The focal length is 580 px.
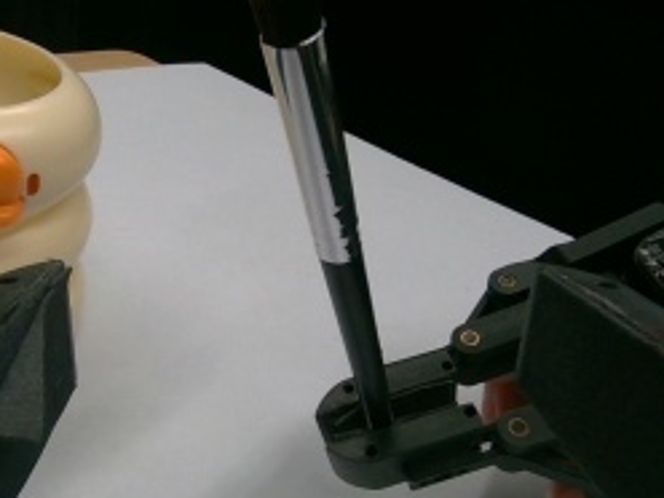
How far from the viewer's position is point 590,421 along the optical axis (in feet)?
0.281

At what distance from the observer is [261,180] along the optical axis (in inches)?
15.30

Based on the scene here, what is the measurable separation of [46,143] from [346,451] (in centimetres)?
11.4

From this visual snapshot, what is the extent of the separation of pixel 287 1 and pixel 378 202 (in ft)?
1.183

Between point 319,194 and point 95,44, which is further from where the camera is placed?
point 95,44

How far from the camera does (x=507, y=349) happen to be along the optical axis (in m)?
0.166

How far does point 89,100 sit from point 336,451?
127 millimetres

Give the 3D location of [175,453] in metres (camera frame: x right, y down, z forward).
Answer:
(-0.053, 0.069, 0.189)

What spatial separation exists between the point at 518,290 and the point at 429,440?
2.07 inches

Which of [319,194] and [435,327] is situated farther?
[435,327]

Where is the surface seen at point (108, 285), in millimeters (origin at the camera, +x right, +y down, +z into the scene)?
(-100, 16, 248)

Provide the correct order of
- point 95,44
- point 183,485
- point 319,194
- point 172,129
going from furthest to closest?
point 95,44 → point 172,129 → point 183,485 → point 319,194

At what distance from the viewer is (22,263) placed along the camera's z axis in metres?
0.158

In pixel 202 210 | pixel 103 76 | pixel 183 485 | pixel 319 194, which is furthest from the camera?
pixel 103 76

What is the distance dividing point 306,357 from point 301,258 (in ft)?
0.262

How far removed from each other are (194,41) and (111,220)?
1.030 metres

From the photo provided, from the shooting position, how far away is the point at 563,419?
0.091 meters

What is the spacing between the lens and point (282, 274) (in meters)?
0.304

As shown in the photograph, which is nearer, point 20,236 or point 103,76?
point 20,236

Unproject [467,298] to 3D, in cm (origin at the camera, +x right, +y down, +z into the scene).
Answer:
(7.5, 2.8, 34.5)

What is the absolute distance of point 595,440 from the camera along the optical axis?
85mm

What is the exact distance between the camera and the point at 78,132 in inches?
6.35

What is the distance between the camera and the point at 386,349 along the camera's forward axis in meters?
0.278
